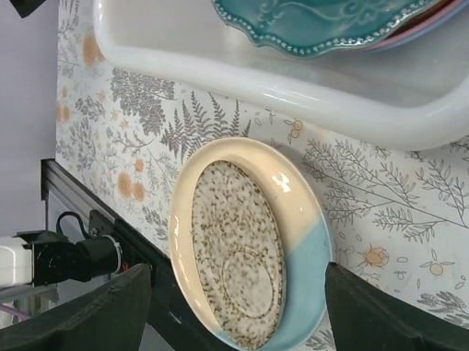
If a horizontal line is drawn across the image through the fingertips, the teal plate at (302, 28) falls above it.
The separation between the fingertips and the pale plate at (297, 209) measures 15.5cm.
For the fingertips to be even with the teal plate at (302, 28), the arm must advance 16.6cm.
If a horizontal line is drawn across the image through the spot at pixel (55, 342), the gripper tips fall above it.
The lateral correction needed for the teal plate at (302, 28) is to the right.
